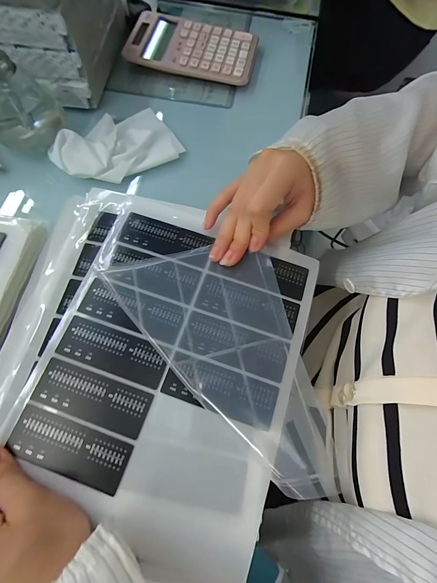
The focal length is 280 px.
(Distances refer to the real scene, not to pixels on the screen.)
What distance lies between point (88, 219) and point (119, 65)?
0.261 metres

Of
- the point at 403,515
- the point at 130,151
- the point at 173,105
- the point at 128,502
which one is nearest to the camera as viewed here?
the point at 403,515

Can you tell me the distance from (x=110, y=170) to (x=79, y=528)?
1.073 ft

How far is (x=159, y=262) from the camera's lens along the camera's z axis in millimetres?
266

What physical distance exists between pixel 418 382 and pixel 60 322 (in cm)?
29.1

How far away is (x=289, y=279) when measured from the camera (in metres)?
0.268

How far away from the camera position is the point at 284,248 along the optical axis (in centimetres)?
28.0

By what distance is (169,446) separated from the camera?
0.214 meters

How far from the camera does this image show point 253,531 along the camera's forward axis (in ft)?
0.655

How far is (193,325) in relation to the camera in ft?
0.817

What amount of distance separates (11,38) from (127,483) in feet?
1.478

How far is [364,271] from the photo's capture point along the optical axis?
0.917 ft

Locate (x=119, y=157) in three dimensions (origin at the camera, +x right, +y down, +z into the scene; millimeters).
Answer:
(-116, -157, 325)

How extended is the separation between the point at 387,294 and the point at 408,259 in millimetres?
37

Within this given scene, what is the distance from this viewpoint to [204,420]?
0.221m

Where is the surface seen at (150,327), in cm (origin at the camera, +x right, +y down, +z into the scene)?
(-6.0, 3.2, 24.6)

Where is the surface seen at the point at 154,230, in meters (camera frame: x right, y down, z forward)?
(-0.065, -0.062, 0.279)

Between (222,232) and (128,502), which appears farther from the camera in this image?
(222,232)

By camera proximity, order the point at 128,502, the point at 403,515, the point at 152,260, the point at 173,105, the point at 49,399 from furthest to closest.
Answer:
the point at 173,105 → the point at 152,260 → the point at 49,399 → the point at 128,502 → the point at 403,515

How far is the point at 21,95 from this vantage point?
32.0 cm

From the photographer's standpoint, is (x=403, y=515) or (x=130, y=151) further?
(x=130, y=151)

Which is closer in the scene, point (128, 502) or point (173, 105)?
point (128, 502)

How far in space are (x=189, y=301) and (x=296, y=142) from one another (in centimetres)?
16.9
